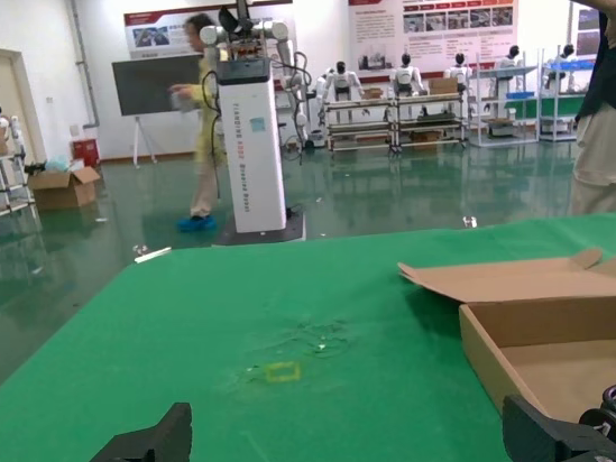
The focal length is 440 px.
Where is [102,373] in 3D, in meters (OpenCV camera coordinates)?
(-0.235, 0.163, 0.505)

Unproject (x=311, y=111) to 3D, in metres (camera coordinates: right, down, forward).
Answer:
(0.047, -1.687, 6.185)

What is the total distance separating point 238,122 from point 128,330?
2.109 meters

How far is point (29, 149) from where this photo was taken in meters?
5.931

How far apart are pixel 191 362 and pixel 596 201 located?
4.723 feet

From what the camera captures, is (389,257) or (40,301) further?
(40,301)

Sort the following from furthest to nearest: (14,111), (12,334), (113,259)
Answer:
1. (14,111)
2. (113,259)
3. (12,334)

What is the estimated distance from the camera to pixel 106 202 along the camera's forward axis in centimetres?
486.4

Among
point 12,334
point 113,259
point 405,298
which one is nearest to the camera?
point 405,298

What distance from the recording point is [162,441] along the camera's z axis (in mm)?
142

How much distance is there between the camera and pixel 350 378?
46.2 cm

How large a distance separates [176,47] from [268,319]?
22.380 ft

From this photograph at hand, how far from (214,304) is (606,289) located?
0.500m

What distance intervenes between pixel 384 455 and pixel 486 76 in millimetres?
6631

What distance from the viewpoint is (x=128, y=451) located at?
0.442 ft

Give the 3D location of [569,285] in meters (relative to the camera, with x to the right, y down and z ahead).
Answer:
(0.327, 0.068, 0.545)

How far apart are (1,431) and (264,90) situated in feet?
7.686

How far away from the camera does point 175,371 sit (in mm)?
498

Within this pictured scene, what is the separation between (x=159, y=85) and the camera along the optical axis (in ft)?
21.098

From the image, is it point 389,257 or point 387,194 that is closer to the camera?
point 389,257

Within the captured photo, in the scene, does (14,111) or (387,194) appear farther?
(14,111)

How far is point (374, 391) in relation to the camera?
1.439 ft

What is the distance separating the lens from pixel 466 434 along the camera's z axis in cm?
37.6
